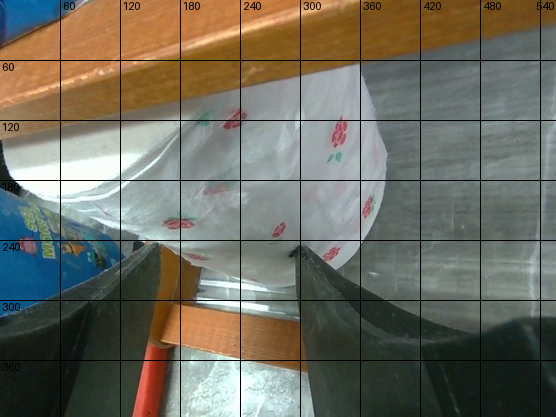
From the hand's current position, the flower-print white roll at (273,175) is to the right.
